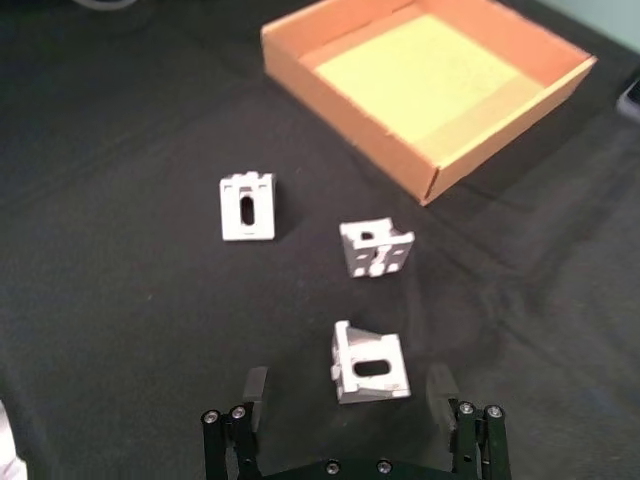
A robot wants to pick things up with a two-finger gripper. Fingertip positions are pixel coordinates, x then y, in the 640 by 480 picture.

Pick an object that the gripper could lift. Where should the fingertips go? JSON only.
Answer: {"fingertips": [[375, 235], [376, 299]]}

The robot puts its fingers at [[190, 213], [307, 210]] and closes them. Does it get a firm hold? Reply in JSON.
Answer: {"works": true}

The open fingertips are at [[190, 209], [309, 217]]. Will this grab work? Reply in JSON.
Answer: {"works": true}

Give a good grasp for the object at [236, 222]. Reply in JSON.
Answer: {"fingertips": [[208, 214], [289, 214]]}

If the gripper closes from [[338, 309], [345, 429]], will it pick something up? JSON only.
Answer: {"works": true}

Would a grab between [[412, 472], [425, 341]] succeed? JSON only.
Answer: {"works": false, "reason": "misses"}

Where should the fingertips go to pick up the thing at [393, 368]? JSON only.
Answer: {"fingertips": [[345, 440], [375, 302]]}

